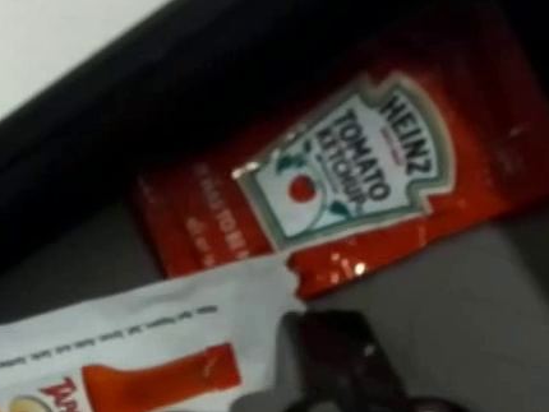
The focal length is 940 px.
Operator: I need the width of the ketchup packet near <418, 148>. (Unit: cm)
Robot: 3.3 centimetres
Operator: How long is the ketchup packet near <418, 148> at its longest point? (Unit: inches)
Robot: 2.8 inches
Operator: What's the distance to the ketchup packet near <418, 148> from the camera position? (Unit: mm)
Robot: 159 millimetres
